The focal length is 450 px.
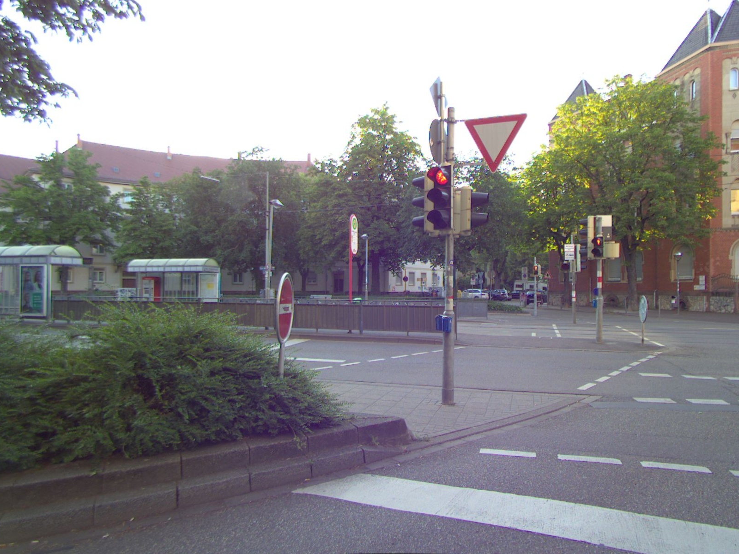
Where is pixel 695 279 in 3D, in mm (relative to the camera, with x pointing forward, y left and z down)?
(29279, -21923, 142)

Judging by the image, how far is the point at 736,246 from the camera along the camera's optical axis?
92.5ft

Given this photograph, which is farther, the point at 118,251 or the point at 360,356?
the point at 118,251

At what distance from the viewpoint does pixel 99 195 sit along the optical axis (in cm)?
4793

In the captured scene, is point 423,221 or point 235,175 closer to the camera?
point 423,221

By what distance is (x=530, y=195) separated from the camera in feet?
129

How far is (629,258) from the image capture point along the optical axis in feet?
102

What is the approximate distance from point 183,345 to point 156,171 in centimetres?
6025

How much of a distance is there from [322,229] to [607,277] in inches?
947

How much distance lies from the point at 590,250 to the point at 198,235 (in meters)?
34.0

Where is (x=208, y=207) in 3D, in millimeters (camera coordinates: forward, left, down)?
(43862, 15021, -6309)

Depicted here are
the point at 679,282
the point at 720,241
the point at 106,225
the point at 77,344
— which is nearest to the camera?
the point at 77,344

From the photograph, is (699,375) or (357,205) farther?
(357,205)

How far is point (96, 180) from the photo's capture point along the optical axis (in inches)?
1923

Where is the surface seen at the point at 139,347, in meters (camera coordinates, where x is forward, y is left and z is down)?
(4.13, 2.01, 0.60)

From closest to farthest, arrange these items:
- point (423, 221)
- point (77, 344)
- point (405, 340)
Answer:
point (77, 344) < point (423, 221) < point (405, 340)

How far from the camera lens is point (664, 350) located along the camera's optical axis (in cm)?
1038

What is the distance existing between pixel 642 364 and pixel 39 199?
51.5 meters

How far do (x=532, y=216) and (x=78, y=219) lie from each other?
4239 centimetres

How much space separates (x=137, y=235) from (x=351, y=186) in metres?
20.3

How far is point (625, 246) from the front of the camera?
31315mm

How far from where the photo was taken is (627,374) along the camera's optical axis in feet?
24.9

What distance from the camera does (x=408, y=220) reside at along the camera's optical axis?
20.5ft
